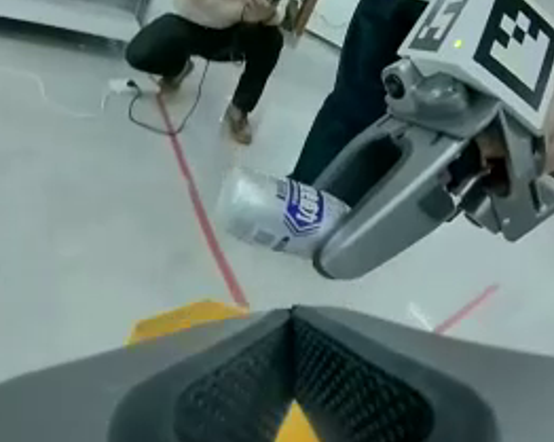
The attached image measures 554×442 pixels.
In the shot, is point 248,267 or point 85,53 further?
point 85,53

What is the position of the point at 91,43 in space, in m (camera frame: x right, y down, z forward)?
(-1.120, -1.001, 1.530)

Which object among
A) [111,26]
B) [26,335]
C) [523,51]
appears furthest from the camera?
[111,26]

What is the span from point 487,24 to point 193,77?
186.4 centimetres

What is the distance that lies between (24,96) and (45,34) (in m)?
0.79

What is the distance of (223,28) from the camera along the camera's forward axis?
1172 millimetres

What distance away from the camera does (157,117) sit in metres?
1.25

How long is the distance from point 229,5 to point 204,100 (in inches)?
22.33

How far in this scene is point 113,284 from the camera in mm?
658

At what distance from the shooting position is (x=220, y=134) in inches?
53.70

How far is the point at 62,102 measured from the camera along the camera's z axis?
3.350ft

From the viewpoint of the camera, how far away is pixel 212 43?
1226 millimetres

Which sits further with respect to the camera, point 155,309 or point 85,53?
point 85,53

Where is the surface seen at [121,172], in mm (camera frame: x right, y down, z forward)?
(-479, -136, 918)

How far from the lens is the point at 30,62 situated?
110.6 centimetres

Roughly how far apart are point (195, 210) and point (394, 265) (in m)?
0.72

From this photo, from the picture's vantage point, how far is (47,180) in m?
0.76

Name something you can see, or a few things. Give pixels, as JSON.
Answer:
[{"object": "bottle", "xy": [275, 210]}]
